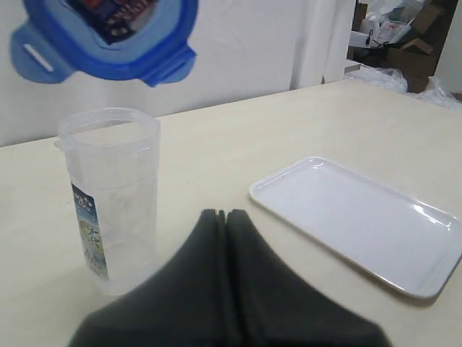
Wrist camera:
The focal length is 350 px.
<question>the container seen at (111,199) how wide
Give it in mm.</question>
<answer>roughly 68 millimetres</answer>
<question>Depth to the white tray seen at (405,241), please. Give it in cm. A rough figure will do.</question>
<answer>The camera is 44 centimetres from the white tray seen at (405,241).</answer>
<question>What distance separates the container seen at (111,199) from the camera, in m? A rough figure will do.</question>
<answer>Roughly 0.29 metres from the viewpoint.</answer>
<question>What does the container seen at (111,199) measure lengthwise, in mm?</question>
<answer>I'd guess 181 millimetres.</answer>
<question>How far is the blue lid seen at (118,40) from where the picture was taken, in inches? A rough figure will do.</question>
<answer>The camera is 25 inches from the blue lid seen at (118,40).</answer>
